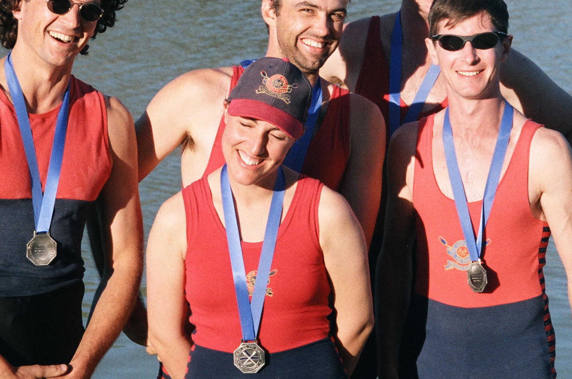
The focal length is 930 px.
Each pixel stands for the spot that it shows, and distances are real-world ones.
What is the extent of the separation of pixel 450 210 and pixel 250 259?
869mm

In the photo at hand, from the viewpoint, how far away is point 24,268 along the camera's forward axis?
3430mm

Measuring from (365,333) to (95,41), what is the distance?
11.0 meters

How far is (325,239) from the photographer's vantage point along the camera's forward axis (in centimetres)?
318

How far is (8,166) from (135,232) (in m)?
0.60

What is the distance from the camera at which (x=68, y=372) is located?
3.56 metres

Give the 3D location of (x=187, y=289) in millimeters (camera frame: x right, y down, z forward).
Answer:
(-340, 347, 3221)

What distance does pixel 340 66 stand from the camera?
14.4 feet

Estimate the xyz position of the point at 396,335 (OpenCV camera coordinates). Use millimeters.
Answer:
(444, 589, 3770)

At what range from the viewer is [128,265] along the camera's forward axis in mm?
3701

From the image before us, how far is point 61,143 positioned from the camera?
346 centimetres

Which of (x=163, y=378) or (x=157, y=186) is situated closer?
(x=163, y=378)

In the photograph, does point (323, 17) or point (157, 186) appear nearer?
point (323, 17)

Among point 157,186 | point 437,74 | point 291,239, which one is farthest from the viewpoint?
point 157,186

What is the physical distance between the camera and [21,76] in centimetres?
349

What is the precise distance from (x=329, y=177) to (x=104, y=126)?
0.90m

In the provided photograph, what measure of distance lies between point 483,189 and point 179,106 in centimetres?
125

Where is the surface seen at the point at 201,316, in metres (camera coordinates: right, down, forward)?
(-0.30, 0.44, 3.24)

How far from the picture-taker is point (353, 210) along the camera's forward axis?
3.69 metres

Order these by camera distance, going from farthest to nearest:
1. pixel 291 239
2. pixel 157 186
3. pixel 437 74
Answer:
pixel 157 186 → pixel 437 74 → pixel 291 239

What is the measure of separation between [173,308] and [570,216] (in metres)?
1.49

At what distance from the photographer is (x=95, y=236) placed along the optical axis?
3907 mm

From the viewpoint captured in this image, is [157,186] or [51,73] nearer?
[51,73]
